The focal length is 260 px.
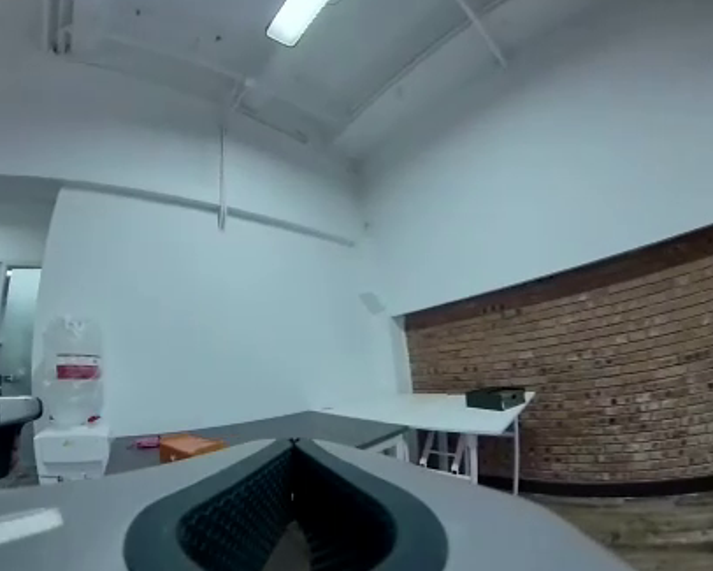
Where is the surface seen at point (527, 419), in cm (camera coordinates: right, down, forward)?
(108.7, 77.7, 143.8)

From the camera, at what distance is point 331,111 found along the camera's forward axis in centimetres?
201.7

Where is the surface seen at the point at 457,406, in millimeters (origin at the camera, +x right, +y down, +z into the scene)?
(545, 614, 1303)

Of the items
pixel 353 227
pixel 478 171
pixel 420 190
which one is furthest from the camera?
pixel 353 227

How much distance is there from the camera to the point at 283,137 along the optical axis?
6.629 feet

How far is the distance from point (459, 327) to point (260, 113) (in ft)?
7.253

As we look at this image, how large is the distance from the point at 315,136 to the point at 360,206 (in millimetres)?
744

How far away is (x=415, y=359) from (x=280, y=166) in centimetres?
181.4

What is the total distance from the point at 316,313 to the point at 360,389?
0.658 meters

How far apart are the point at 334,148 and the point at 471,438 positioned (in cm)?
240.9

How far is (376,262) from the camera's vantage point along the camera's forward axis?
229.2 centimetres

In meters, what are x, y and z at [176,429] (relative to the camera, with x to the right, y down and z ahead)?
(-0.860, 0.700, 0.994)

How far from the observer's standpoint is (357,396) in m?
1.852

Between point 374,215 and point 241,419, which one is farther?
point 374,215

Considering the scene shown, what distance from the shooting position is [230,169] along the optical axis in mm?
1594

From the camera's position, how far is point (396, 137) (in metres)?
2.267

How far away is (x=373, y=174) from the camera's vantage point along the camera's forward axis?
2.430 meters

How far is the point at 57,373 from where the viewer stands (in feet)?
1.761

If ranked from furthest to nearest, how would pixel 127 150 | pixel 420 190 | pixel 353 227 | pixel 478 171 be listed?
pixel 353 227 → pixel 420 190 → pixel 478 171 → pixel 127 150

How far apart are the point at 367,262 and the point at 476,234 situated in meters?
0.889

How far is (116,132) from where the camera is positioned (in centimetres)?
109.9

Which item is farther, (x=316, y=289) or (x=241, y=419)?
(x=316, y=289)
